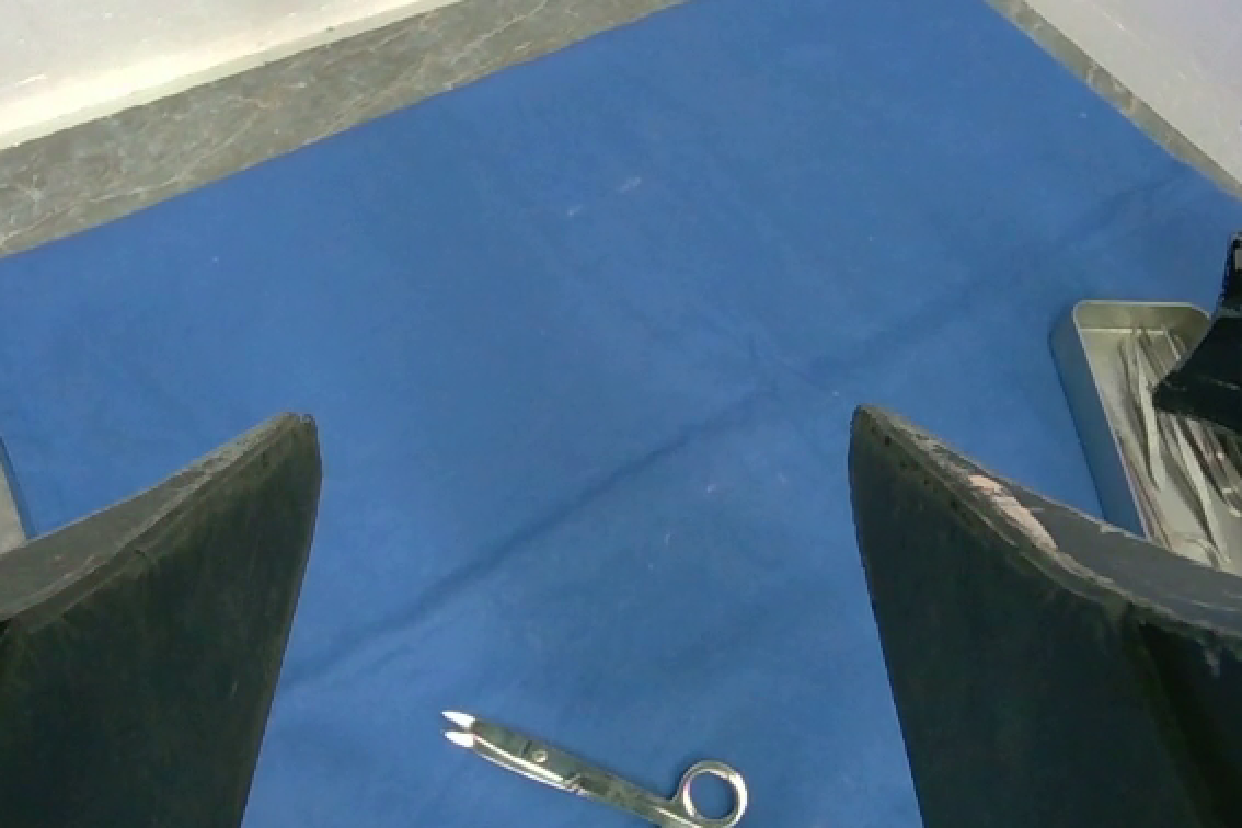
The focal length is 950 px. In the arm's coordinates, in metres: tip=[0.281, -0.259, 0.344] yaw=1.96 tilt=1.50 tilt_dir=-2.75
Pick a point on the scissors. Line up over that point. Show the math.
Scissors: pixel (504, 748)
Where the gripper would land: (531, 784)
Error right in the picture ~ -0.012 m
Error up in the picture ~ 0.015 m
Picture right, in the arm's axes = (cos(yaw), sin(yaw)) = (cos(1.96), sin(1.96)) = (-0.379, 0.925)
Picture up, in the arm's axes = (-sin(yaw), cos(yaw)) = (-0.925, -0.379)
Move = error right * picture right + error up * picture up = -0.012 * (-0.379, 0.925) + 0.015 * (-0.925, -0.379) = (-0.009, -0.017) m
Goal = tip + move = (0.281, -0.259) + (-0.009, -0.017) = (0.272, -0.276) m
Length of the move = sqrt((-0.009)**2 + (-0.017)**2) = 0.019 m
Lined up already (within 0.02 m)? 0.019 < 0.02, so yes
